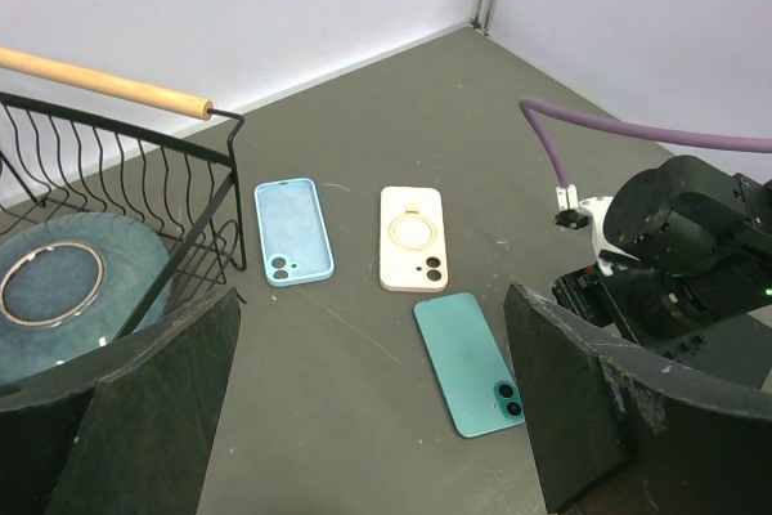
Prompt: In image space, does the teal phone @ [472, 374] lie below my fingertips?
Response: Yes

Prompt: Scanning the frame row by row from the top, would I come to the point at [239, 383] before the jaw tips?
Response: No

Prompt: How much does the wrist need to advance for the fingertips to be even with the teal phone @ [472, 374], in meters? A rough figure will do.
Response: 0.13 m

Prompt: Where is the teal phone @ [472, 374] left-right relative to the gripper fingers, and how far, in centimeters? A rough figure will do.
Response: Right by 10 cm

